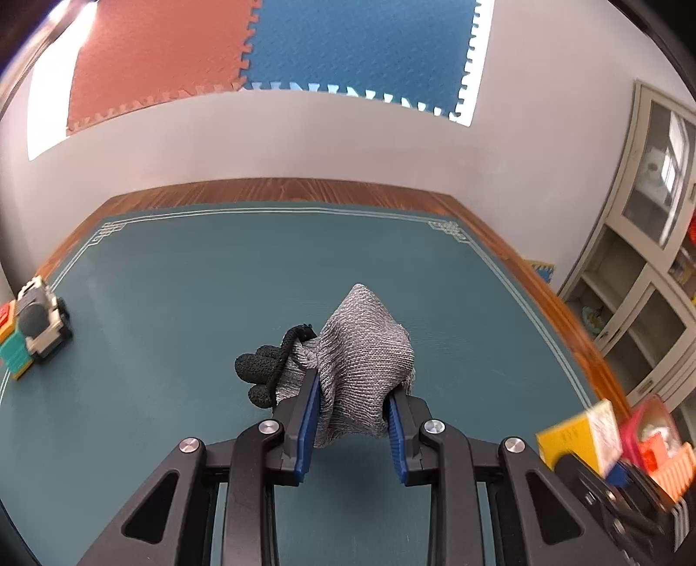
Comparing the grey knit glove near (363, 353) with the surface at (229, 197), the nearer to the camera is the grey knit glove near (363, 353).
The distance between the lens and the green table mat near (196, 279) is 27.1 centimeters.
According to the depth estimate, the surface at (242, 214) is 40.4 centimeters from the camera.
